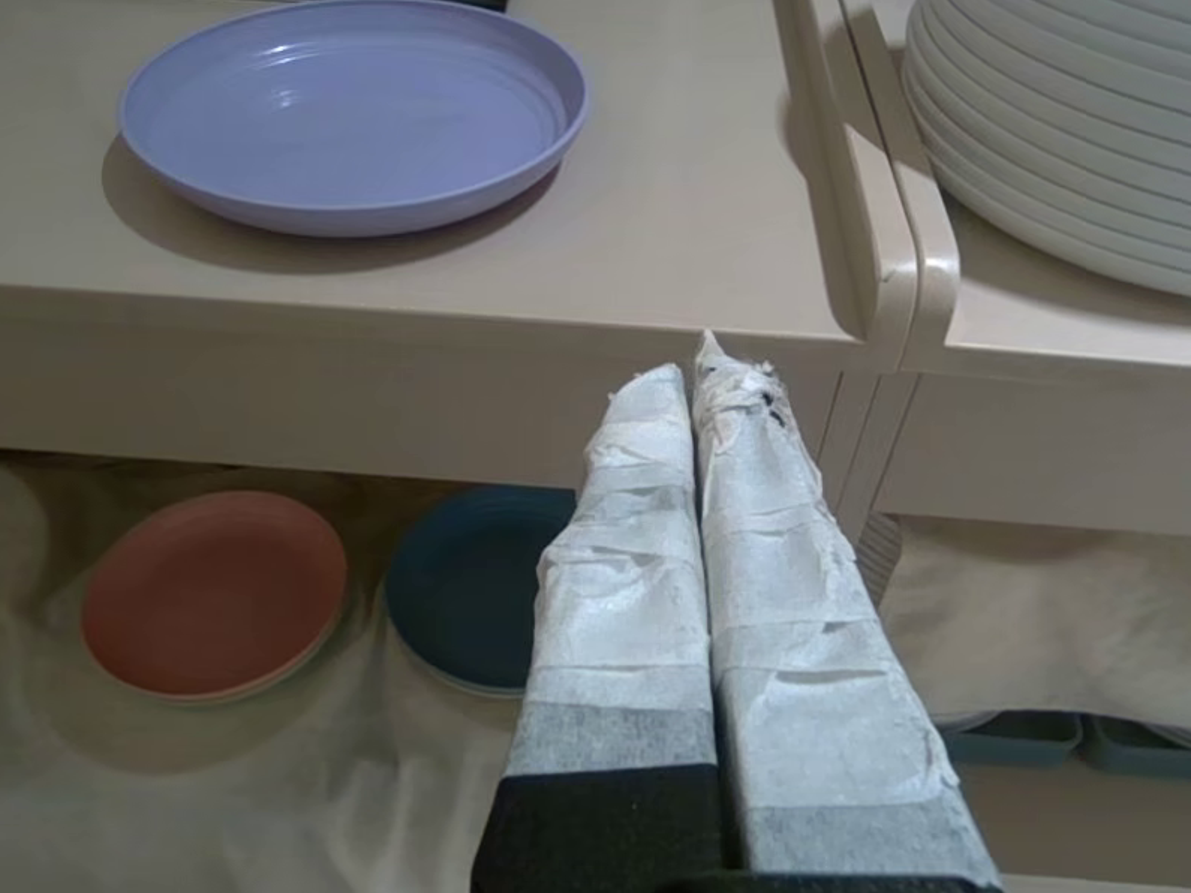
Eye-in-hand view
The salmon-pink plate at pixel (217, 589) width? [inches] Answer in a sentence.
Answer: It measures about 7.6 inches.
Of the two, the salmon-pink plate at pixel (217, 589) and the pale lilac plate at pixel (343, 117), which one is farther back? Answer in a sentence.
Answer: The salmon-pink plate is more distant.
The salmon-pink plate at pixel (217, 589) from the pale lilac plate at pixel (343, 117), distance? [inches] Tell me briefly.
Answer: Around 17.8 inches, point to point.
